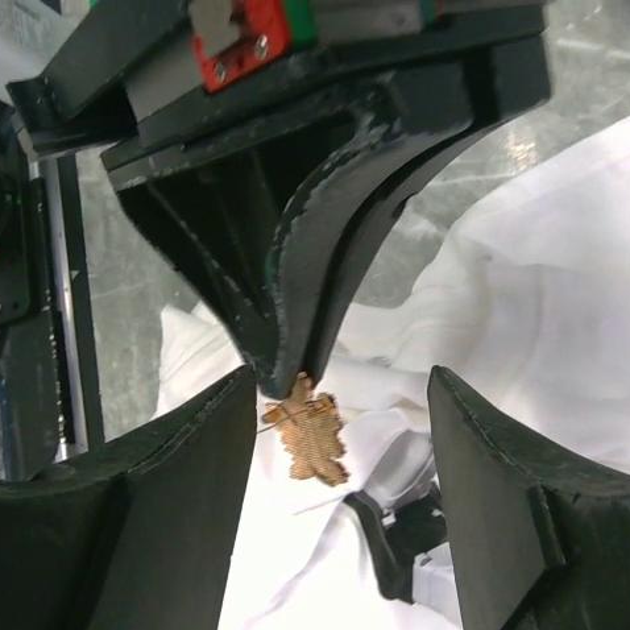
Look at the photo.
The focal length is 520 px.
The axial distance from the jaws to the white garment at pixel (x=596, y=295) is 6.8 centimeters.
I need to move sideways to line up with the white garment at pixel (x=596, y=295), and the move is 10.7 centimeters to the right.
